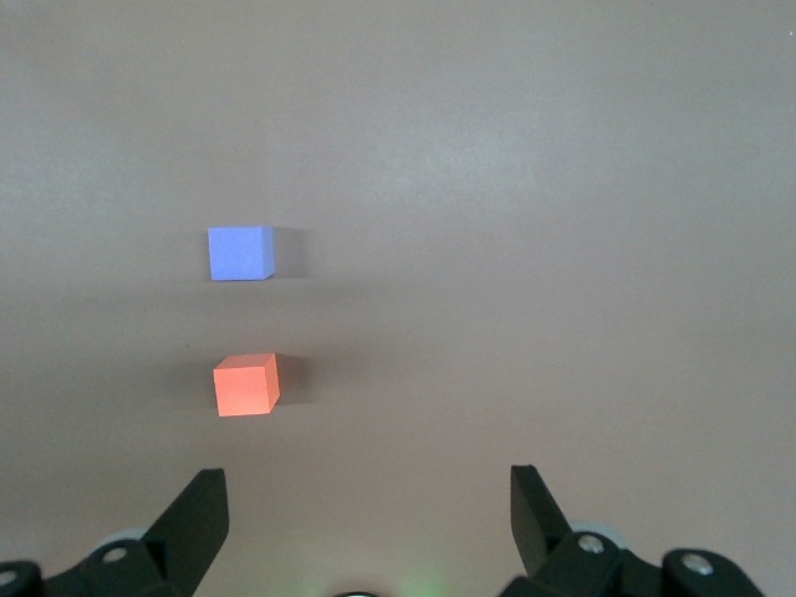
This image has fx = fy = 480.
Operator: To retreat from the small light sky-blue matte cube @ (241, 251), should a gripper at the image's centre head right or left in the picture?
Robot: right
Operator: If the photo is cropped starting at the upper edge, would the orange block @ (246, 379) be removed before the small light sky-blue matte cube @ (241, 251)?
Robot: no
Operator: If the photo were read like a map with north at the top, which of the orange block @ (246, 379) or the small light sky-blue matte cube @ (241, 251) would be further north?
Robot: the small light sky-blue matte cube
